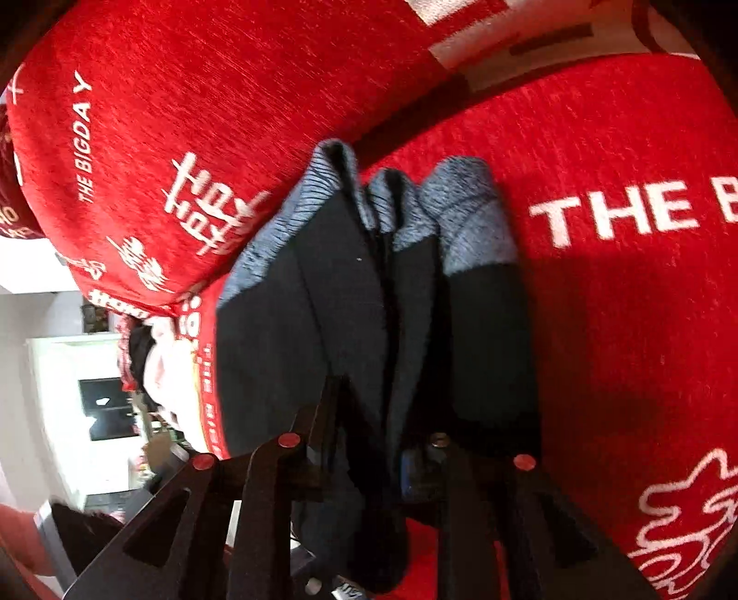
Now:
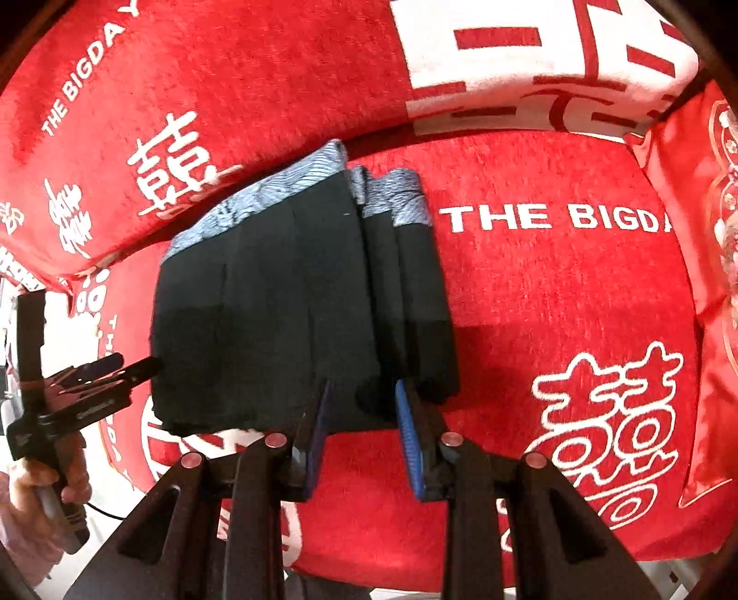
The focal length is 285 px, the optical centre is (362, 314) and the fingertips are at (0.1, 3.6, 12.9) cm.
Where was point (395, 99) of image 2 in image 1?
[410, 50]
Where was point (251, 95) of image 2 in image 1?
[233, 114]
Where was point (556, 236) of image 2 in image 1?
[706, 241]
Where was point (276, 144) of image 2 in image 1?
[292, 158]
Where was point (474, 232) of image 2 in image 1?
[588, 245]
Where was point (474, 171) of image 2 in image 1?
[570, 134]
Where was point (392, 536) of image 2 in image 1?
out of view
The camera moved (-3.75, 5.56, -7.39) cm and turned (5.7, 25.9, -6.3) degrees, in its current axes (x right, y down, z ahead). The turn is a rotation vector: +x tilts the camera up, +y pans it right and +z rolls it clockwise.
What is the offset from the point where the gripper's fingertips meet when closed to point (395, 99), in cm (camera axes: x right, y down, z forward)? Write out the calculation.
Match in image 1: (410, 50)
Lens distortion: too large to triangulate
Estimated depth ~ 19.3 cm
Right of the camera ~ 2.8 cm
Down from the camera ~ -18.6 cm
From the fingertips = (right, down, depth) - fingertips = (2.8, -18.6, 19.3) - (0.1, 3.6, 12.9) = (2.7, -22.2, 6.4) cm
Would closing now pinch that exact spot? no
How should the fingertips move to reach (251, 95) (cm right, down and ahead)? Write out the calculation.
Match in image 1: (233, 114)
Lens distortion: large, but it has little effect on this depth
Corrected for the turn = (233, 114) rotated by (-5.7, -25.9, 6.3) degrees = (76, 67)
Parallax in x = 76 - 251 = -175 px
Pixels from centre = 76 - 362 = -286 px
Depth = (focal length * move right - pixels from centre * move ahead) / parallax = (285 * (-3.75) - (-286) * (-7.39)) / (-175) = (-1068.75 - 2113.54) / (-175) = -3182.29 / (-175) = 18.2 cm
Right of the camera ~ -9.9 cm
Down from the camera ~ -19.4 cm
From the fingertips = (right, down, depth) - fingertips = (-9.9, -19.4, 18.2) - (0.1, 3.6, 12.9) = (-10.0, -23.0, 5.3) cm
Would closing now pinch that exact spot? no
